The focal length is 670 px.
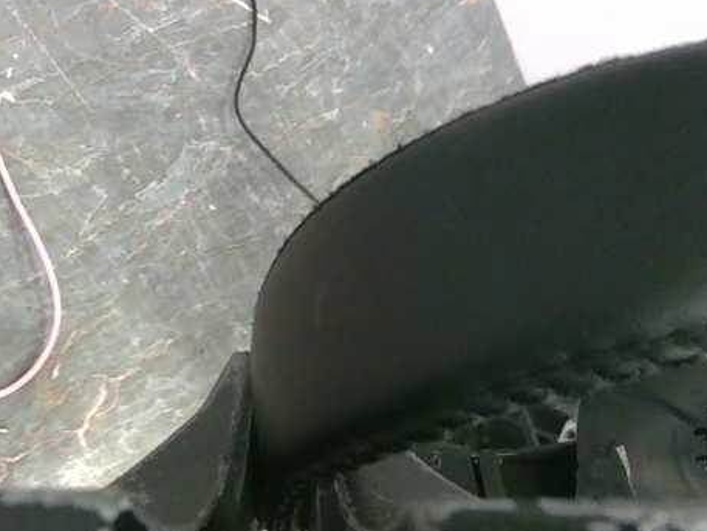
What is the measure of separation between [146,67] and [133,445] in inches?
10.81

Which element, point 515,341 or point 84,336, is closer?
point 515,341

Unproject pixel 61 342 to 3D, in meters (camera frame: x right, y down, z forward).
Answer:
(-0.186, 0.049, 0.408)

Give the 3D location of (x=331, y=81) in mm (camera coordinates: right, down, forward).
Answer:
(-21, -166, 611)

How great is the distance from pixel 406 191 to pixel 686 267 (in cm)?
3.0

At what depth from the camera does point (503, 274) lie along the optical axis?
0.067m

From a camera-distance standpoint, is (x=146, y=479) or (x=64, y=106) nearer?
(x=146, y=479)

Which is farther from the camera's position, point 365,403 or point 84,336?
point 84,336

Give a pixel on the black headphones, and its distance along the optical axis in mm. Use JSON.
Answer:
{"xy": [630, 205], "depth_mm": 65}

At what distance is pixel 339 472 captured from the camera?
0.079m

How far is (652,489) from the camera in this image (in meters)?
0.179

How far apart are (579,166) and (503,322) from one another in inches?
0.69

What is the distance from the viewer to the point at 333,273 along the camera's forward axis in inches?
3.19

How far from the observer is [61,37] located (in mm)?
453

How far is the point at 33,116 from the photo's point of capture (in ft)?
1.403

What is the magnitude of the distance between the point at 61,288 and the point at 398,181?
1.275 feet

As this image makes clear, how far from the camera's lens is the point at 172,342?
45.7 cm

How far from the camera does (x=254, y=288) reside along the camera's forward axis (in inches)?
20.06
